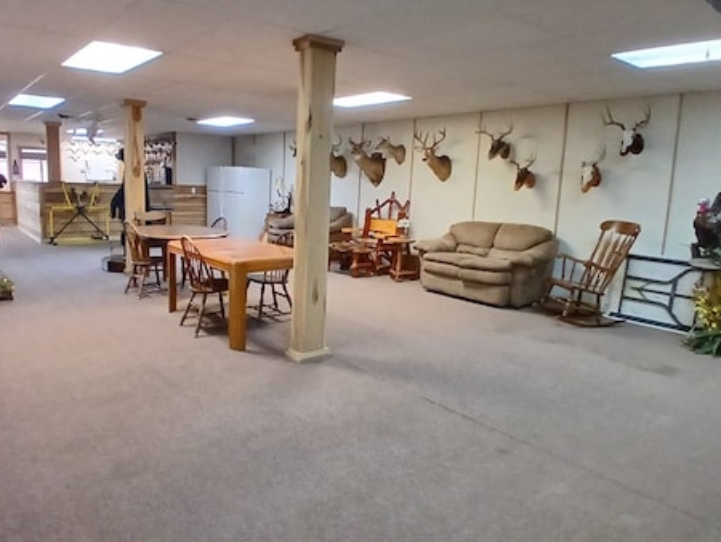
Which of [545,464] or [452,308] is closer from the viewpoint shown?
[545,464]

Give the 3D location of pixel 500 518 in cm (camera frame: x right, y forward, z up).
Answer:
(57, 230, -103)

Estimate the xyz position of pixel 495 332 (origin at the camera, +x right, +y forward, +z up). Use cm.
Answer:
(126, 517, -58)

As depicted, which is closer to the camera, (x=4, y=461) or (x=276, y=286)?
(x=4, y=461)

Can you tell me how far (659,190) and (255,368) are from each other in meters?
4.58

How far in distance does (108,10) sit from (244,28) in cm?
83

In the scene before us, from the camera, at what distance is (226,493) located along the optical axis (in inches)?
90.9

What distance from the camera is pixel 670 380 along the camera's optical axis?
4.14 metres

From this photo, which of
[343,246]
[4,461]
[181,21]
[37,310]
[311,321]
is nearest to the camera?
[4,461]

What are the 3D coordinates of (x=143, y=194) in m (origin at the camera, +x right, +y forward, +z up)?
(-2.90, 6.84, 1.02)

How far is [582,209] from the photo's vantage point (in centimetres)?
639

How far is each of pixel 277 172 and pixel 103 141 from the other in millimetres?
7177

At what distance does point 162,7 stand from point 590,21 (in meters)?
2.51

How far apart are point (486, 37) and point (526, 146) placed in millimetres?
3455

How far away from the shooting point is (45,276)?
657cm

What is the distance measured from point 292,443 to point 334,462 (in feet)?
0.90

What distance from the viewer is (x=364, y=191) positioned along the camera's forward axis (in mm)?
8977

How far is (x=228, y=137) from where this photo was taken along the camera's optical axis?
11.7m

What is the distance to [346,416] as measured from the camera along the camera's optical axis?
124 inches

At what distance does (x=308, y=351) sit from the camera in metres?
4.06

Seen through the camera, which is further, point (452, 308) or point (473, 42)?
point (452, 308)

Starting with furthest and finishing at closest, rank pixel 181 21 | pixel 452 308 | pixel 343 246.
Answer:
pixel 343 246 > pixel 452 308 > pixel 181 21

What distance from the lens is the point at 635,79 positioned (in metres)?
4.85
